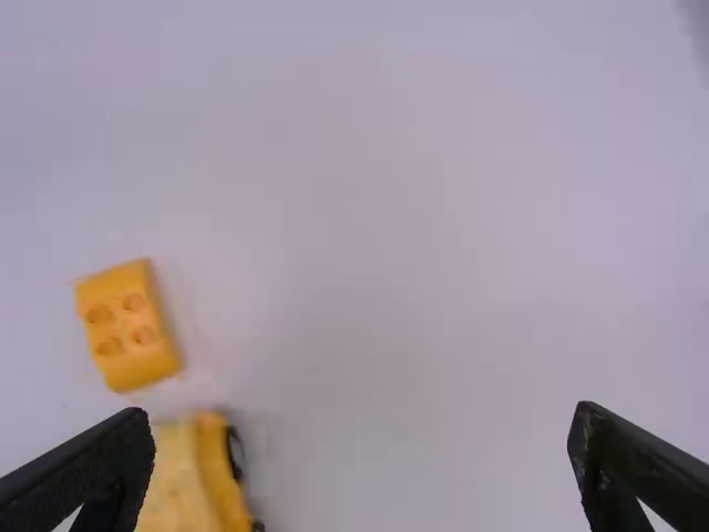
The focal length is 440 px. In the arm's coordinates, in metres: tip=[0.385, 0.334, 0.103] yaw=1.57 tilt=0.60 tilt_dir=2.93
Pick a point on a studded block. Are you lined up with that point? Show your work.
Studded block: pixel (127, 325)
Spot straight below the gripper: (323, 373)
Offset right in the image ≈ -0.089 m
Offset up in the image ≈ 0.025 m
Image right, in the arm's axes = (cos(yaw), sin(yaw)) = (cos(1.57), sin(1.57)) = (0.001, 1.000)
Image up, in the arm's axes = (-sin(yaw), cos(yaw)) = (-1.000, 0.001)
Move = offset right * image right + offset up * image up = -0.089 * (0.001, 1.000) + 0.025 * (-1.000, 0.001) = (-0.025, -0.089) m
New position = tip + move = (0.385, 0.334) + (-0.025, -0.089) = (0.360, 0.245) m
Distance to move = sqrt((-0.025)^2 + (-0.089)^2) = 0.092 m
Lined up (within 0.02 m)? 0.092 >= 0.02, so no
